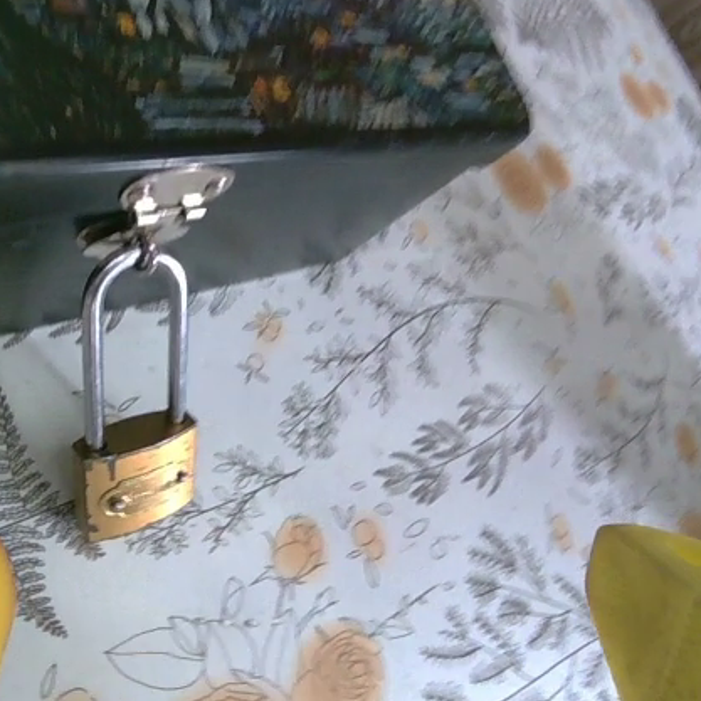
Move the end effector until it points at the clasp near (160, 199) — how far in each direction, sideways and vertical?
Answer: Left: 2.5 cm; up: 4.1 cm.
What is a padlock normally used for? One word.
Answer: Locking
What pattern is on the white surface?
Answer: Flowers and leafy sprigs
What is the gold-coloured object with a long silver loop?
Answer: A padlock
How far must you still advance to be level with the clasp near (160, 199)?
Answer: Approx. 4.6 cm.
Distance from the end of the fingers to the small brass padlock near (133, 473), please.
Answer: Approx. 6.9 cm.
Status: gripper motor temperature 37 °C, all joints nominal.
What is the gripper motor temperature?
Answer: The gripper motor temperature is 37 °C.
